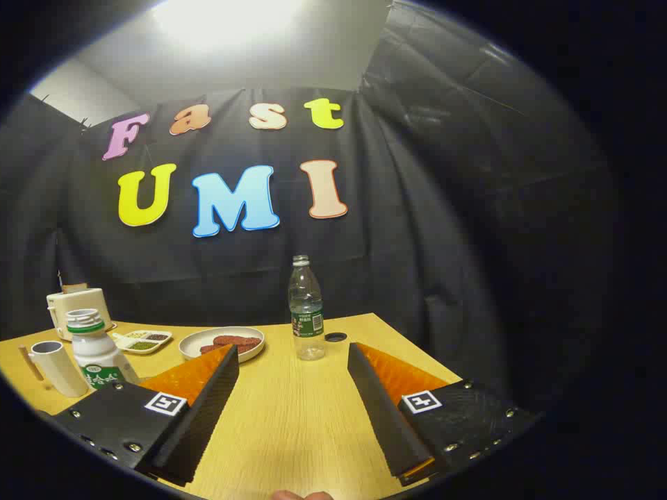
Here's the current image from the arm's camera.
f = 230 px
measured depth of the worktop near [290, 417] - 0.211m
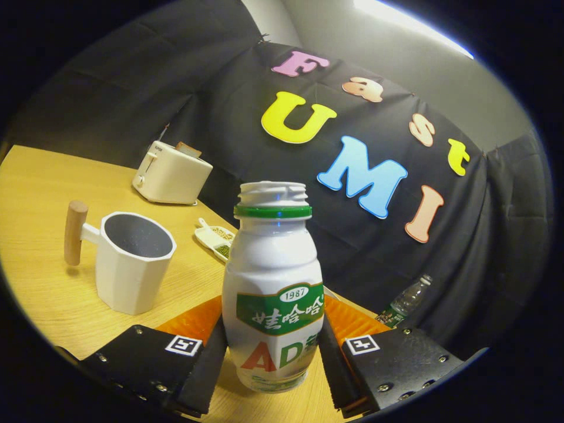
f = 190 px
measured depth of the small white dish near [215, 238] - 0.502m
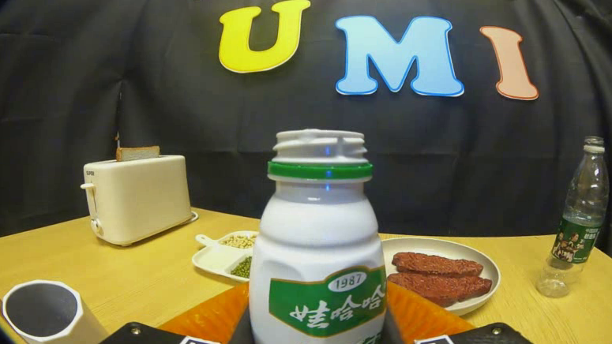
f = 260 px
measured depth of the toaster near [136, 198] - 0.429m
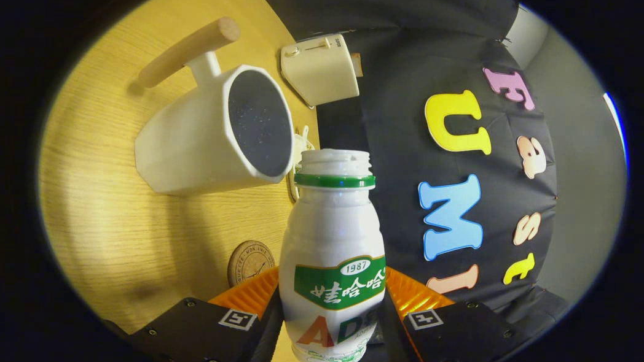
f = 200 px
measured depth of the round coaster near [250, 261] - 0.228m
